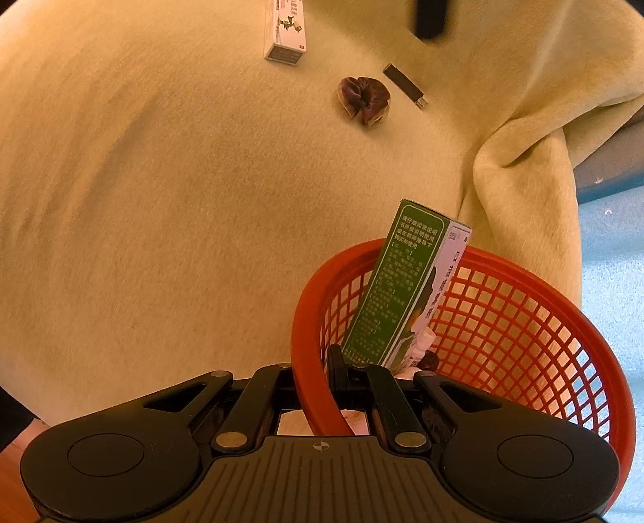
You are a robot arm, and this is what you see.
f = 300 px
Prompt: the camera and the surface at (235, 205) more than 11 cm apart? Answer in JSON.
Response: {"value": true}

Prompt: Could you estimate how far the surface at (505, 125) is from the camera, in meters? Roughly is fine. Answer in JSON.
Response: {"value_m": 0.29}

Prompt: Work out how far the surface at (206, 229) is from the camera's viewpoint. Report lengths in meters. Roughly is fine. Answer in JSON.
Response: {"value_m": 0.21}

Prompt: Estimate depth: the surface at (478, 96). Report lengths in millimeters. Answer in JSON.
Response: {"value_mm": 304}

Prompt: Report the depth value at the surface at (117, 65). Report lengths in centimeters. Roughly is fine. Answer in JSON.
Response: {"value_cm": 19}

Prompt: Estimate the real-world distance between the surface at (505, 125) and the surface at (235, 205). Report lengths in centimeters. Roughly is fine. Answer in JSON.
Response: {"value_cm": 32}

